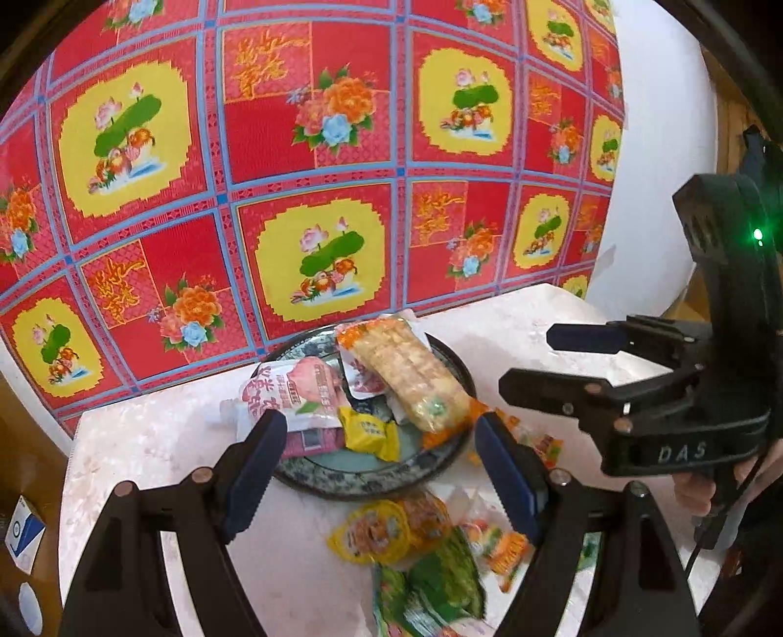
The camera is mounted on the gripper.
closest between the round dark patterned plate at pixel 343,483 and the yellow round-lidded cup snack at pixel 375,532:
The yellow round-lidded cup snack.
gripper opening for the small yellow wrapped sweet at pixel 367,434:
24 mm.
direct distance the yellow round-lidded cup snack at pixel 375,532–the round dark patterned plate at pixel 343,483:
41 mm.
